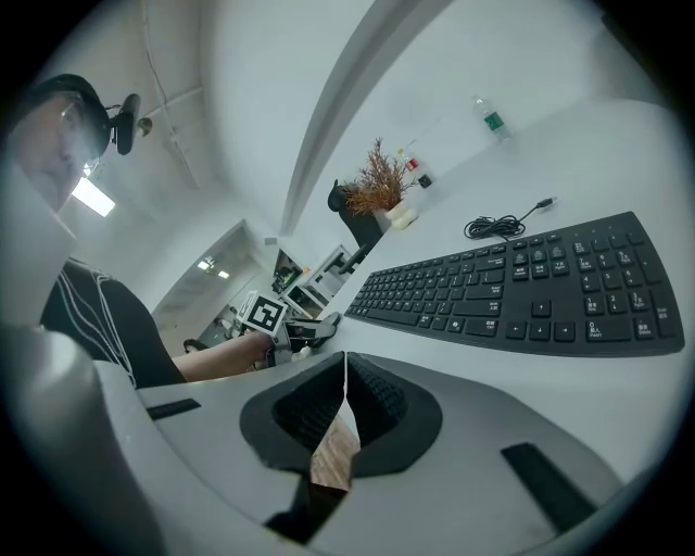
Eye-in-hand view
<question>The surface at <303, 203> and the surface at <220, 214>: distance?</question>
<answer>1.68m.</answer>
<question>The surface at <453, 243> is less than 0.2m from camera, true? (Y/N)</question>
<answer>N.</answer>
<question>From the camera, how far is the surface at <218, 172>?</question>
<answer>2.07m.</answer>
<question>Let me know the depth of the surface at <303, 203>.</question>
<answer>1.68m.</answer>
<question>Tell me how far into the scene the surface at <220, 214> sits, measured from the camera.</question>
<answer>2.20m.</answer>
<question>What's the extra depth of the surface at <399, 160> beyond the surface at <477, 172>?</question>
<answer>0.38m.</answer>
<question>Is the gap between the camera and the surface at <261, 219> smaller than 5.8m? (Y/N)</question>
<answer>Y.</answer>
